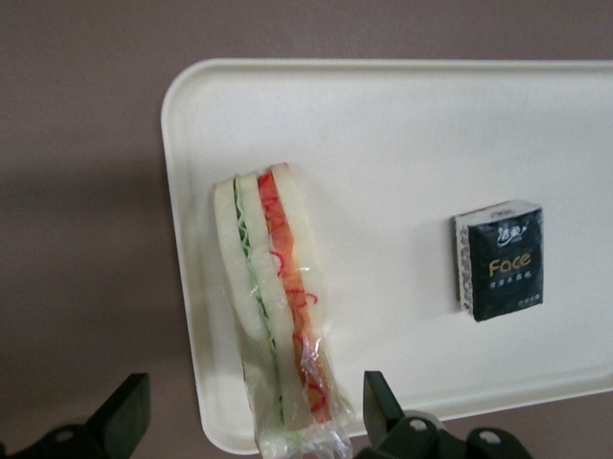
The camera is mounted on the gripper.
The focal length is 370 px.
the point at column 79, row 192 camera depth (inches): 8.5
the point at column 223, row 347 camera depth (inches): 10.0
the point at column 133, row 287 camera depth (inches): 9.3
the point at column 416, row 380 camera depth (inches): 11.7
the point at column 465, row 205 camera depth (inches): 10.3
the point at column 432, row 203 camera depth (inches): 10.1
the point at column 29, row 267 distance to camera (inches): 8.7
